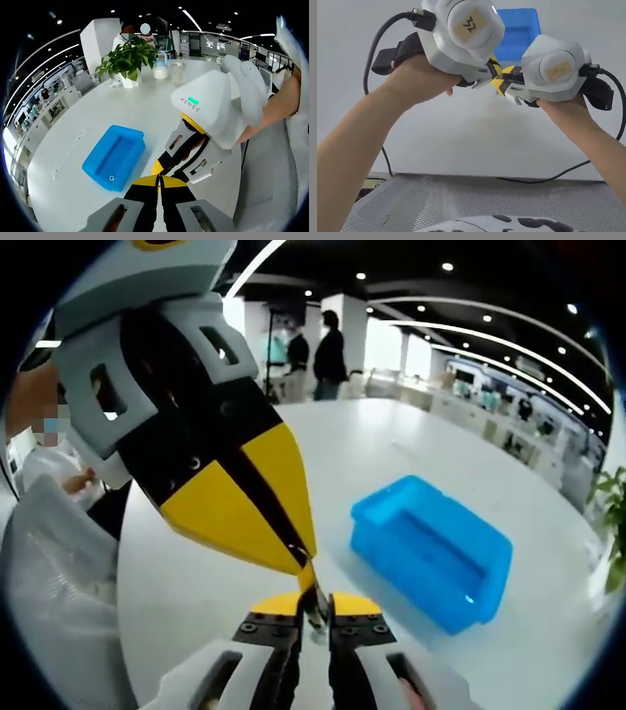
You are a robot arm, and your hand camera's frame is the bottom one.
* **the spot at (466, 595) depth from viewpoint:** 15.9cm.
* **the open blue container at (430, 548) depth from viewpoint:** 21.7cm.
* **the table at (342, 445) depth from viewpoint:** 44.9cm.
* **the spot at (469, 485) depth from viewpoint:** 35.0cm.
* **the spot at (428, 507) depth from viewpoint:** 24.0cm.
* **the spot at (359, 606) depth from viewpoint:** 8.3cm.
